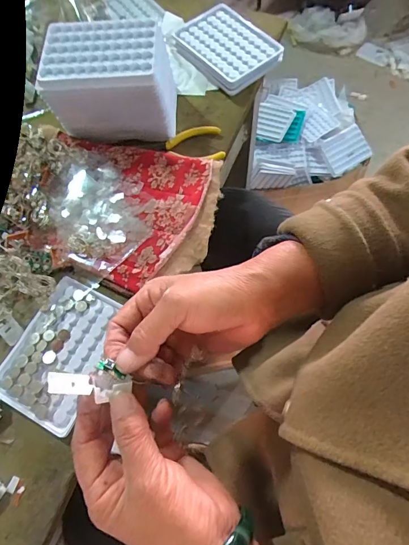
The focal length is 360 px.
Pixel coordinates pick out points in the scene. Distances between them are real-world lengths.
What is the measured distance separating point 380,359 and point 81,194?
34.3 centimetres

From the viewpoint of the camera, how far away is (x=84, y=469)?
0.762 ft

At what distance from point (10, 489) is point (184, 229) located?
0.288 m

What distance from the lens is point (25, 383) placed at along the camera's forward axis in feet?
1.111

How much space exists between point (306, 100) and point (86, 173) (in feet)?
2.391

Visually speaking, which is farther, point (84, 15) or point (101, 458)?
point (84, 15)

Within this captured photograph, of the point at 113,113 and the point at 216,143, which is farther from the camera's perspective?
the point at 216,143

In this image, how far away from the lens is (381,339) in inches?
7.33

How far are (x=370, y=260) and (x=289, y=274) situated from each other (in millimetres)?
59

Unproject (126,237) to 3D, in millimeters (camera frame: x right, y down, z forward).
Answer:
(-85, -38, 391)

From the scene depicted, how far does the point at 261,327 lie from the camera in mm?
268

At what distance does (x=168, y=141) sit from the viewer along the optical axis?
0.441 m

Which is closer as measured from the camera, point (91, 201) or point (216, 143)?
point (91, 201)

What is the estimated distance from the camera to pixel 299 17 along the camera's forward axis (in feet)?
4.656

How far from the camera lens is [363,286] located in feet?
0.895

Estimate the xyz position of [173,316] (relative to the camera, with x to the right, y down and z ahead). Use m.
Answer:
(-0.021, 0.029, 0.242)

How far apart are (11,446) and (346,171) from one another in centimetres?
88.8

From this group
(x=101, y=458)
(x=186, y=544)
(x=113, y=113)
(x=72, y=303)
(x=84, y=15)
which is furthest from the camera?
(x=84, y=15)

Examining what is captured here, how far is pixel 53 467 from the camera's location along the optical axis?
1.059 feet

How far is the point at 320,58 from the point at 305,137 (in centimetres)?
88.3

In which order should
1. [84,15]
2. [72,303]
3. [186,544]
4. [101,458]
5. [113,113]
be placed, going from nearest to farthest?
[186,544] → [101,458] → [72,303] → [113,113] → [84,15]

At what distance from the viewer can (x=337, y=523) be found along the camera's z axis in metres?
0.179

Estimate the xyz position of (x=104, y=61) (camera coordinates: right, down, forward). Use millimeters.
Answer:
(-103, -217, 371)
